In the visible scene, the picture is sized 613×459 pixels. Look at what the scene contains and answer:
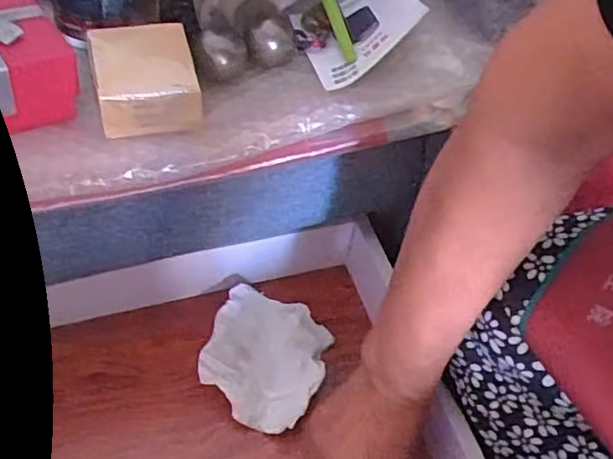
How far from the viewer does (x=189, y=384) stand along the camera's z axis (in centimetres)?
51.3

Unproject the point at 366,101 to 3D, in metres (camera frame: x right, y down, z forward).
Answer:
(0.039, -0.082, 0.400)

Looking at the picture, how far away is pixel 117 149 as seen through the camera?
37.7 cm

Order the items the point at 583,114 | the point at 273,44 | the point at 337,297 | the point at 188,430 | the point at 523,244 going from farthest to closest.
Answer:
the point at 337,297, the point at 188,430, the point at 273,44, the point at 523,244, the point at 583,114

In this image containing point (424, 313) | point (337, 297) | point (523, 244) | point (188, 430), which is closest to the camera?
point (523, 244)

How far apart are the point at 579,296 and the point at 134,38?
30.5 cm

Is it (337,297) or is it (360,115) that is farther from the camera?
(337,297)

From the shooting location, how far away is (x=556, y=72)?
0.261 metres

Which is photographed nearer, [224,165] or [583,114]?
[583,114]

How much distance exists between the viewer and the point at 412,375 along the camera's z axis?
15.37 inches

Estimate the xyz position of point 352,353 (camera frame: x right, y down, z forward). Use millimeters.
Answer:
(40, 108, 542)

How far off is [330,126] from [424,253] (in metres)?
0.107

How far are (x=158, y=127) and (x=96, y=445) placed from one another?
253 mm

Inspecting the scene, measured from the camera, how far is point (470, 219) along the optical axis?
0.318 metres

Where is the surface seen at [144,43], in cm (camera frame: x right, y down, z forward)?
(-10.1, -11.6, 38.9)

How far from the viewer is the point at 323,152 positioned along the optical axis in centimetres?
41.2

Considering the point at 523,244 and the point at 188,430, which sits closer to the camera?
the point at 523,244

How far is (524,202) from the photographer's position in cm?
30.4

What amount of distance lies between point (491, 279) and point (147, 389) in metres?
0.302

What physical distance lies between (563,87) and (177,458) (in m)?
0.380

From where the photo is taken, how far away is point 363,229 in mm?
539

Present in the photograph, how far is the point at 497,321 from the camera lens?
366 mm

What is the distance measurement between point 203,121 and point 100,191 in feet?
0.259
